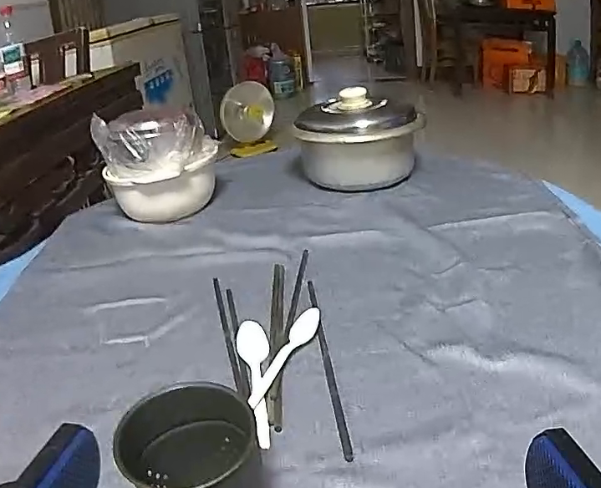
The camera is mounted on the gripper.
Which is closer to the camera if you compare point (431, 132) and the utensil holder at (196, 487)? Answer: the utensil holder at (196, 487)
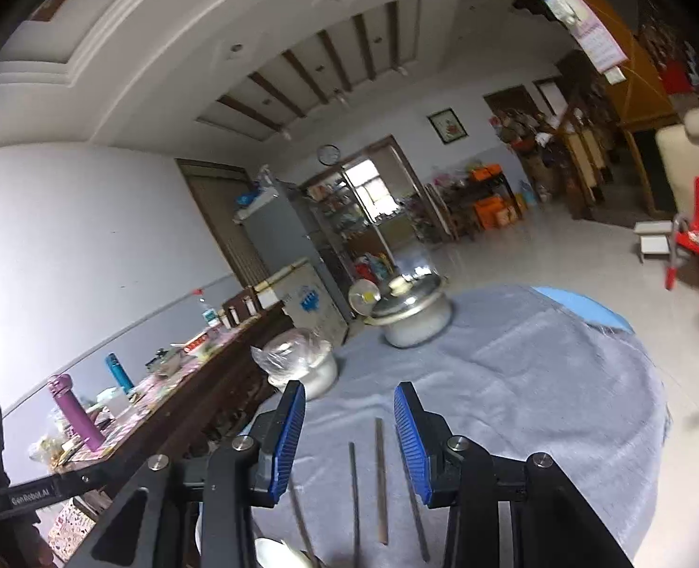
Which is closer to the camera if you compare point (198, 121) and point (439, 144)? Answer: point (198, 121)
